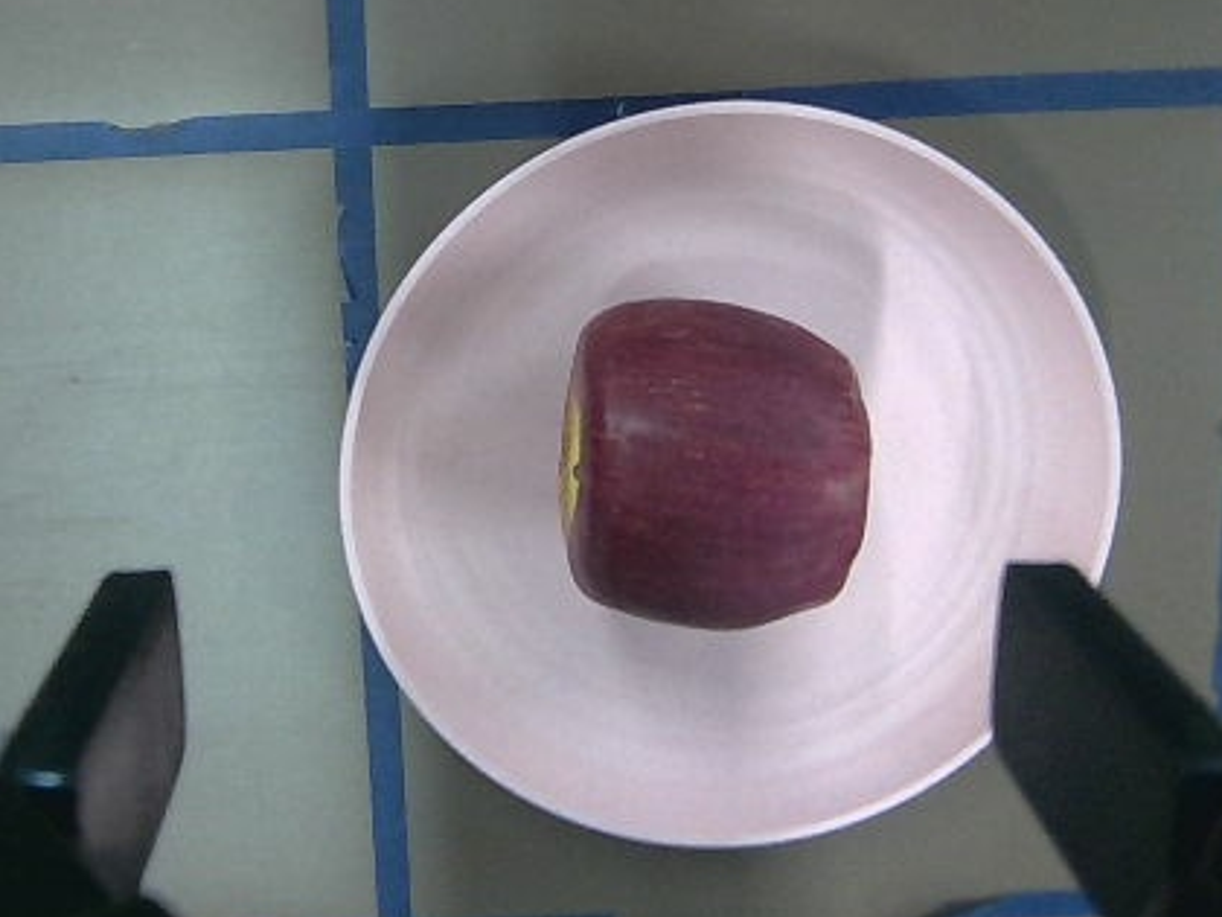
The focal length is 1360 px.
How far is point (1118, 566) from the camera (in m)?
0.380
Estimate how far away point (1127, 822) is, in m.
0.115
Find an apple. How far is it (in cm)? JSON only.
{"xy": [717, 423], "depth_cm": 29.0}
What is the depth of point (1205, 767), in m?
0.107
